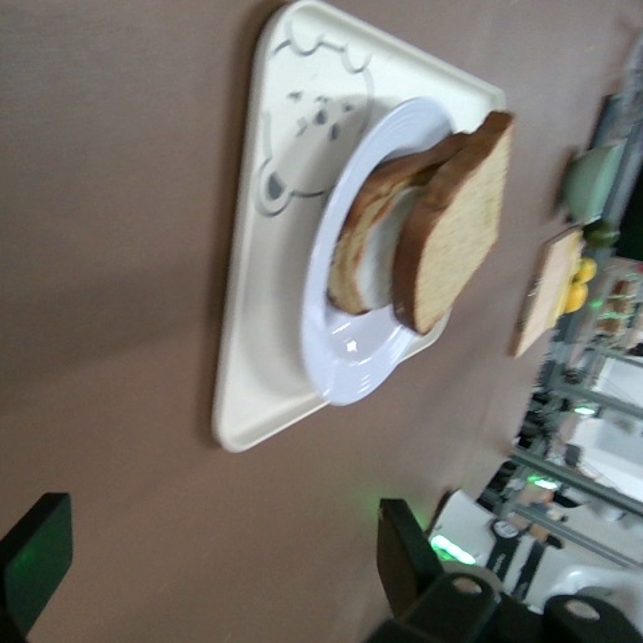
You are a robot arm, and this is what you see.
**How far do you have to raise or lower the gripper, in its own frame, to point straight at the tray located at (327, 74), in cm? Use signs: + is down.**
-19.9

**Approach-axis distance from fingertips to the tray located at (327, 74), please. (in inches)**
6.3

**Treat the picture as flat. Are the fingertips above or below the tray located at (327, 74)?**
below

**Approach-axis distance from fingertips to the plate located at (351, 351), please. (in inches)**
9.6

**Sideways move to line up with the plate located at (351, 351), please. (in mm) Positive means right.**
82

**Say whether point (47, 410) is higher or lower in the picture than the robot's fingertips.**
higher

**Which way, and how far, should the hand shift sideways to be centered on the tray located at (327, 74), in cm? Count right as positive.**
5.1

